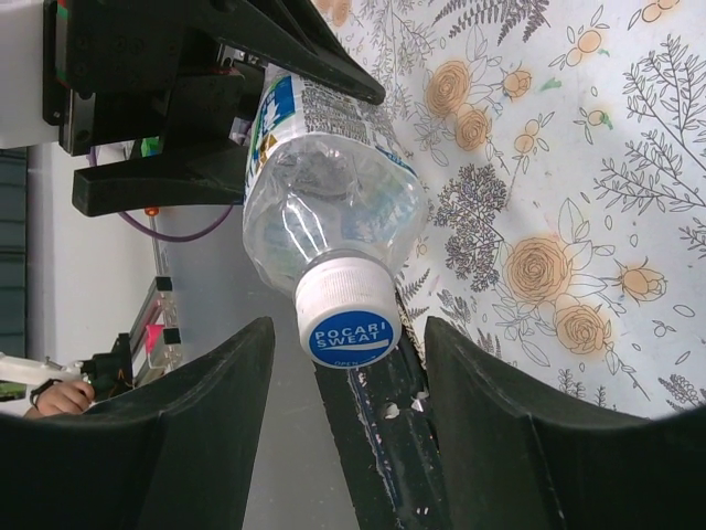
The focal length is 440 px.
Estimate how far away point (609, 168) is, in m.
0.225
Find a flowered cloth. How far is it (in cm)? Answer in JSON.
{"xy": [547, 116], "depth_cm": 25.1}
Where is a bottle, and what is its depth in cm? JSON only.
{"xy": [334, 212], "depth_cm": 14.3}
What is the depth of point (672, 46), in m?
0.204
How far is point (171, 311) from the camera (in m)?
0.808
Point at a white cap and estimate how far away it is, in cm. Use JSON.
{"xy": [344, 297], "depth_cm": 11.9}
